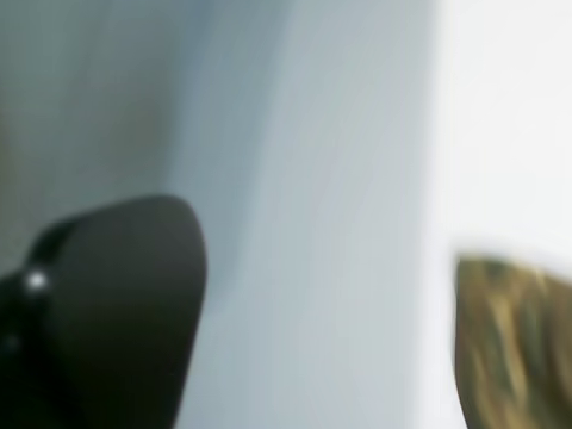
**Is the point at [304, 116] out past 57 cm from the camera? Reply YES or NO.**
NO

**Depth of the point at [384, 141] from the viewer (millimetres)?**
405 mm

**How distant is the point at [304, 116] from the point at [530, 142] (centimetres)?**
14.6 cm

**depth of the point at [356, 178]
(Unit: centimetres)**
40.0 cm

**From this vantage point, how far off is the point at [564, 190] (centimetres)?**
34.5 cm

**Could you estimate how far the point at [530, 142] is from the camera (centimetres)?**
36.7 cm

